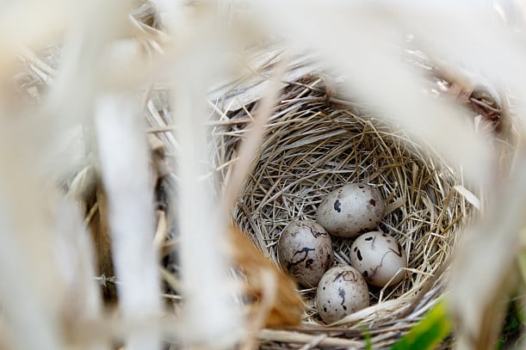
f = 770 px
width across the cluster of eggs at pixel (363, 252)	3.9 cm
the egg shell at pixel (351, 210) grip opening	1.5 cm
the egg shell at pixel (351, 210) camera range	22.2 cm
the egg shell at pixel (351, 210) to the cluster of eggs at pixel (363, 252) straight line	1.4 cm
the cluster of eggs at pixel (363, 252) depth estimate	21.6 cm
